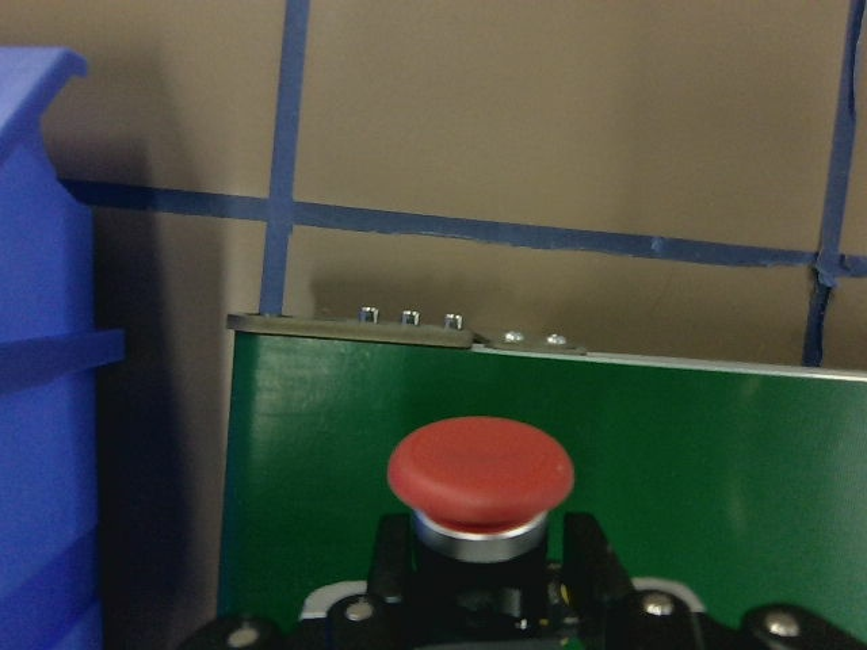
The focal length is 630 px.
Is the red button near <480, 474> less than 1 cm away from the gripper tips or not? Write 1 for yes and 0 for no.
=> 0
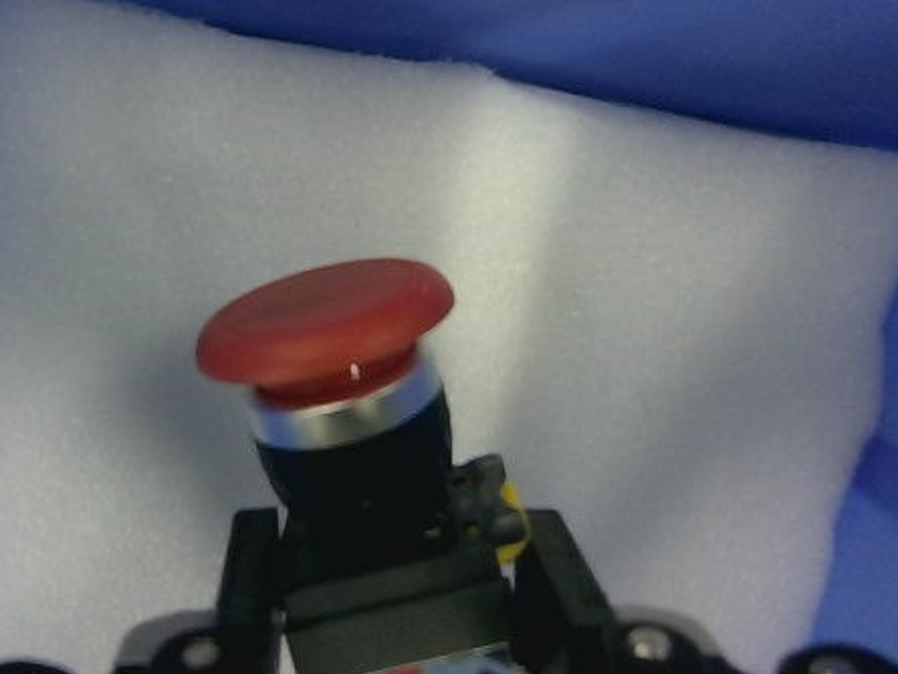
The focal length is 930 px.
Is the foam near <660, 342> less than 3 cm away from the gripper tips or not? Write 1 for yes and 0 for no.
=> 0
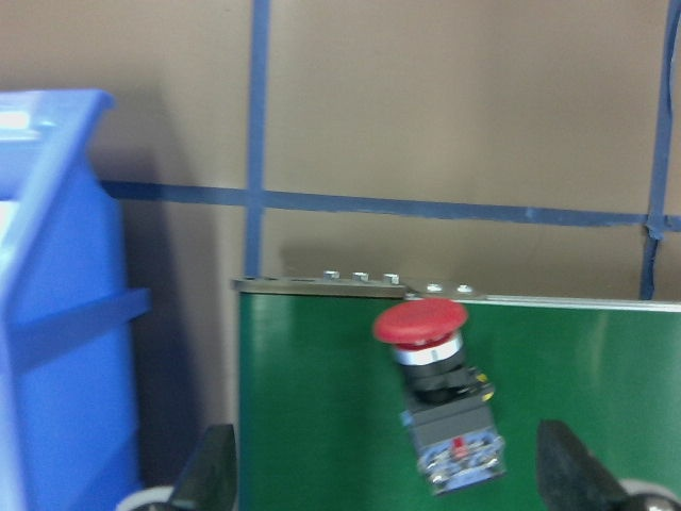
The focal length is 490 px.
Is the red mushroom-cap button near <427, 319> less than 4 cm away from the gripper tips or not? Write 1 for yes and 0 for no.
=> 0
